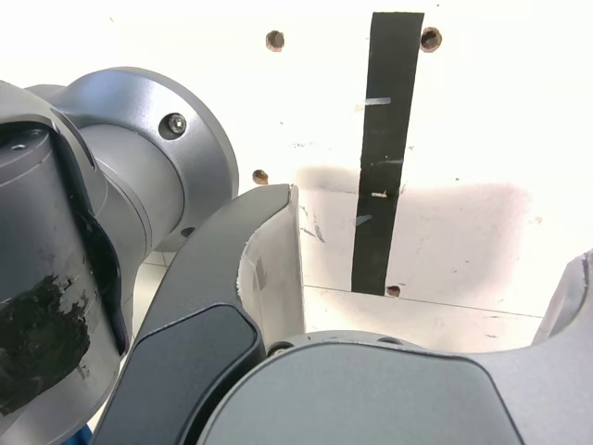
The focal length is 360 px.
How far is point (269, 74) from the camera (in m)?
0.17
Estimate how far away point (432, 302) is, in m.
0.22
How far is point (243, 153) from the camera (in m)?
0.19
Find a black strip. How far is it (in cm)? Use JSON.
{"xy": [394, 48], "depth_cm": 15.0}
